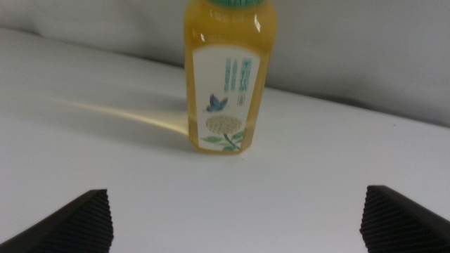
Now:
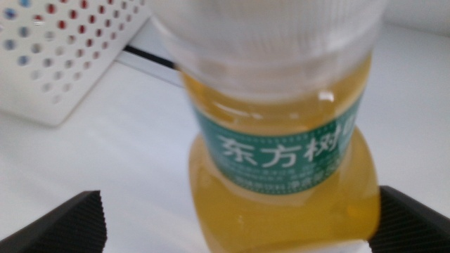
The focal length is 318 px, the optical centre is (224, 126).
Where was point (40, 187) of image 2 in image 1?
out of view
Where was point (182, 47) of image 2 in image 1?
out of view
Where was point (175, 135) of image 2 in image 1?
out of view
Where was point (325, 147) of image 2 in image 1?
out of view
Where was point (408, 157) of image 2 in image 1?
[55, 145]
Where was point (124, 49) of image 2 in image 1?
out of view
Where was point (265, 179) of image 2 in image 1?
out of view
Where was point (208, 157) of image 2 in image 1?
out of view
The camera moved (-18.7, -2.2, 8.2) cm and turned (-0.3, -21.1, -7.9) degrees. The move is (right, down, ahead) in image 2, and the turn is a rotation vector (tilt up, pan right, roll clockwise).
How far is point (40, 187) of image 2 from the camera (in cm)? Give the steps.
In image 1: out of view, so can't triangulate
Depth by eye ≈ 25.4 cm
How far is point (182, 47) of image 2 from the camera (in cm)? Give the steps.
In image 1: out of view, so can't triangulate
Depth by eye ≈ 34.3 cm
